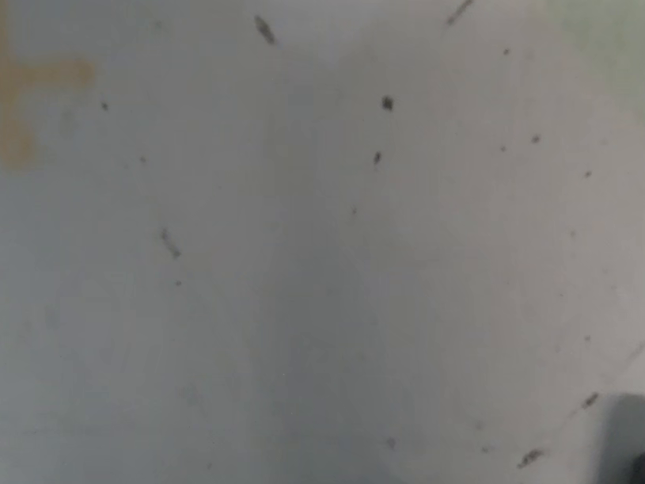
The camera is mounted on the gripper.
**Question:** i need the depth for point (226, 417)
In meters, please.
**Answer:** about 0.091 m

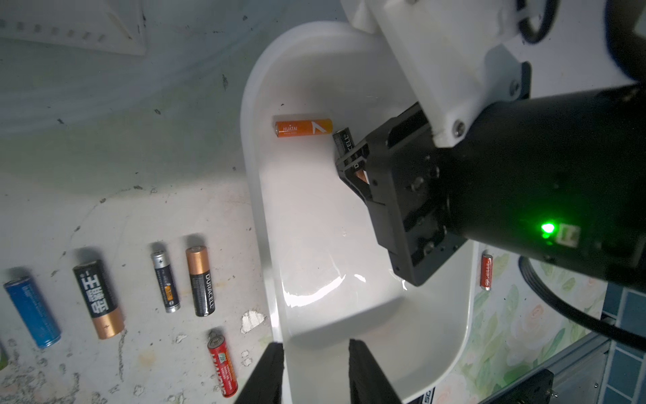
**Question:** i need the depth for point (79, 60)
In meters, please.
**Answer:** about 0.130 m

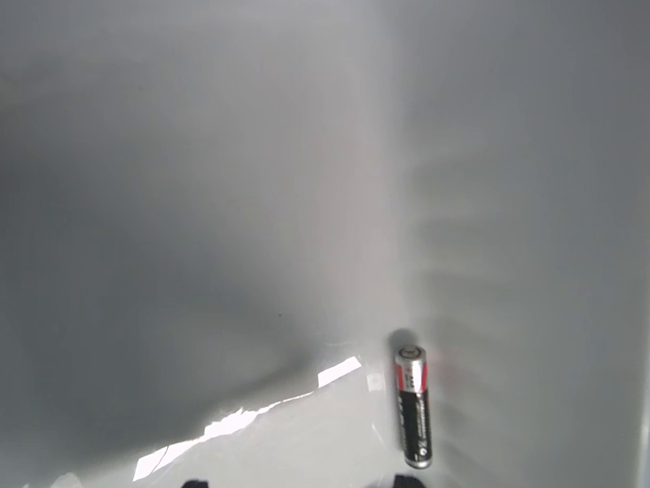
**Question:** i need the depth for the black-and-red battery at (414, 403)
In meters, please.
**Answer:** about 0.124 m

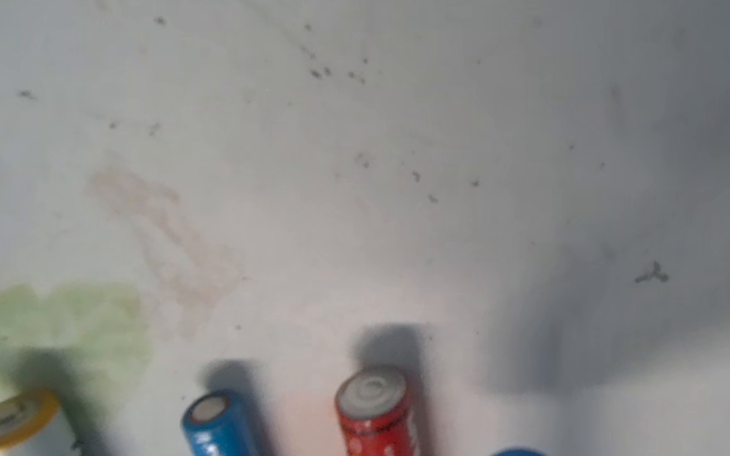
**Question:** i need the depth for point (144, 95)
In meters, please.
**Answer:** about 0.098 m

